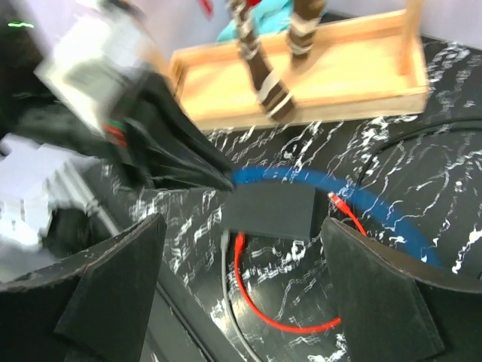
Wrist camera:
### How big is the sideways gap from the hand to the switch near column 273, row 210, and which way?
Right by 5.2 centimetres

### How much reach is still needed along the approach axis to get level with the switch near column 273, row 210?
~20.8 centimetres

